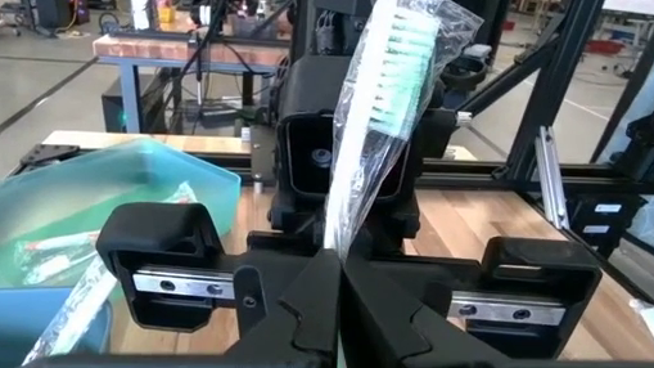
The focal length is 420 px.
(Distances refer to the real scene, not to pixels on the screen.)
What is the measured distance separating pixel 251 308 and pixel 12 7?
21.622 ft

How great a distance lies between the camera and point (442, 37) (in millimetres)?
105

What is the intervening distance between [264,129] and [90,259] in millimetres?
407

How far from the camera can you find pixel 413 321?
69 millimetres

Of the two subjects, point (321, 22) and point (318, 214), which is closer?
point (318, 214)

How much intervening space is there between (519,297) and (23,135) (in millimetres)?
3387

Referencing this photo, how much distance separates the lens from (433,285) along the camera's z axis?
146 millimetres

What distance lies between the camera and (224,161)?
25.51 inches

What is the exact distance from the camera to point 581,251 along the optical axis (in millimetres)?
158

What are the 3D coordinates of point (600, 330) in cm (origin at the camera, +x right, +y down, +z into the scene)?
(27.5, 14.7, 42.9)

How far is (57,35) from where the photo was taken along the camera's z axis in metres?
5.12

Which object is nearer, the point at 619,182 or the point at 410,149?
the point at 410,149

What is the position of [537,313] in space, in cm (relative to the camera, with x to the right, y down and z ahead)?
(8.1, 5.0, 16.4)

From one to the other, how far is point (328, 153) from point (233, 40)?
163.5 centimetres

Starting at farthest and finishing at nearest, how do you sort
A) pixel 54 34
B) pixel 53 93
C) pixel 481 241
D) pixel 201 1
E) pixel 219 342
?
pixel 54 34 > pixel 53 93 > pixel 201 1 > pixel 481 241 > pixel 219 342

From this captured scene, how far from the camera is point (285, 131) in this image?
156mm

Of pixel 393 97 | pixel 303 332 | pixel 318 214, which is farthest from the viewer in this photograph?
pixel 318 214

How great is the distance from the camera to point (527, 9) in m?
5.10

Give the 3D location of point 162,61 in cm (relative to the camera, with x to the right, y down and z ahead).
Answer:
(-61.2, -45.5, 152.3)

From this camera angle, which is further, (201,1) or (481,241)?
(201,1)

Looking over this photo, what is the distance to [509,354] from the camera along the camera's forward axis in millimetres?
177

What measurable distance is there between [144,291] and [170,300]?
0.48 inches

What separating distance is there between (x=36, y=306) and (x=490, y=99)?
0.59 meters
